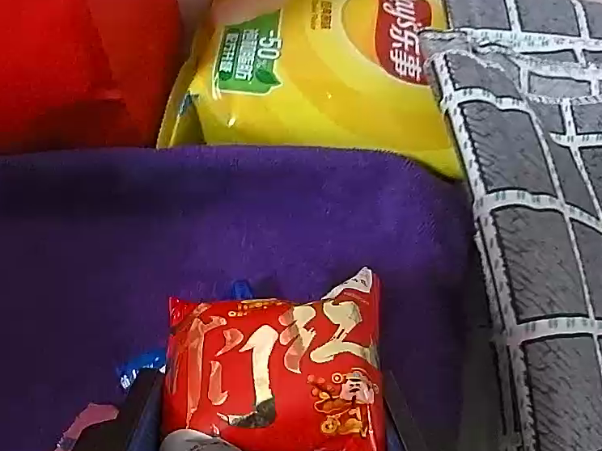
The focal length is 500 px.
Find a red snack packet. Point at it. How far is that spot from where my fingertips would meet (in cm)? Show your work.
Where the fingertips would meet: at (270, 392), depth ≈ 12.9 cm
Red snack packet: at (266, 381), depth ≈ 9.9 cm
Forward = object depth − fingertip depth = 9.9 − 12.9 = -3.0 cm
Right of the fingertips ≈ -0.1 cm
Down from the fingertips ≈ -1.1 cm
Distance = √(forward² + right² + down²) = √((-3.0)² + (-0.1)² + (-1.1)²) = 3.2 cm
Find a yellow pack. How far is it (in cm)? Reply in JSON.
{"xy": [316, 64], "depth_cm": 20.5}
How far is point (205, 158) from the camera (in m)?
0.196
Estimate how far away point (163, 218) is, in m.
0.208
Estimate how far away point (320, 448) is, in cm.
9.4
